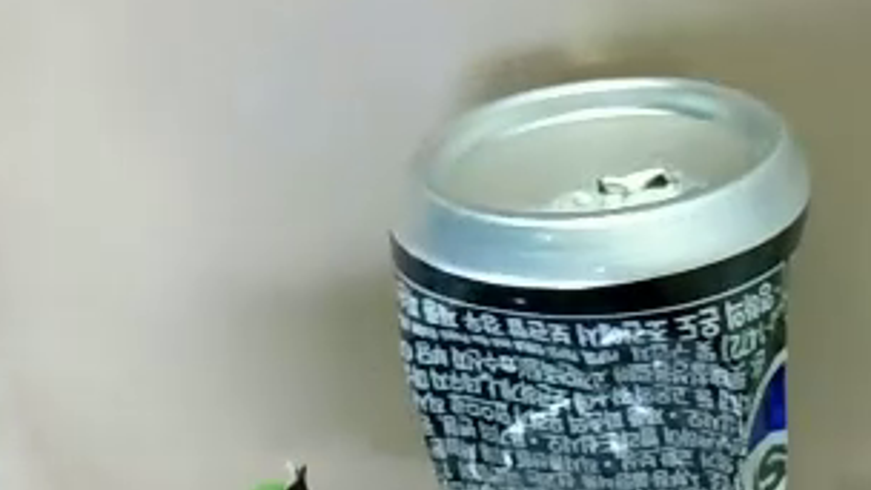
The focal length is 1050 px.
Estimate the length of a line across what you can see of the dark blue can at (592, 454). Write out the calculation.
Actual span ≈ 4.3 cm
Edge pixels: (431, 454), (786, 454)
Apparent span = 786 - 431 = 355 px
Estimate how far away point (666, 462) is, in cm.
11.8
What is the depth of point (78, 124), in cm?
15.1
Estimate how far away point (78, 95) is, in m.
0.15
